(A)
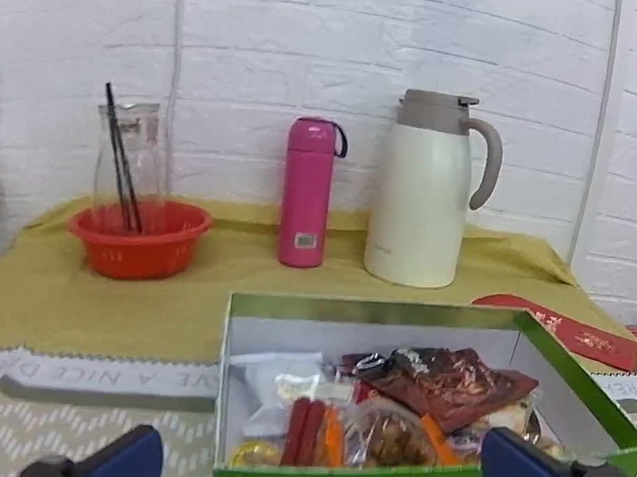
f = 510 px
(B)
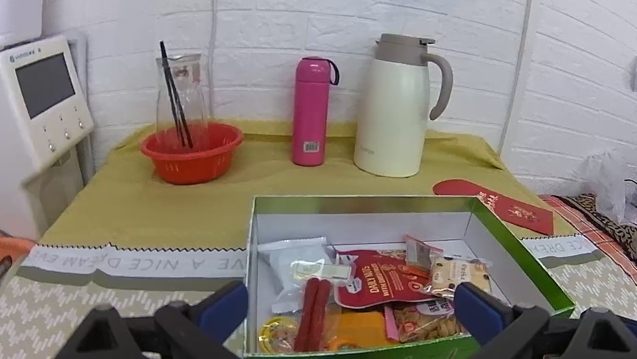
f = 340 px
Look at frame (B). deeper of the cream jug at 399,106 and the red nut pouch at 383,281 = cream jug
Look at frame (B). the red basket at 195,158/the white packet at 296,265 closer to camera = white packet
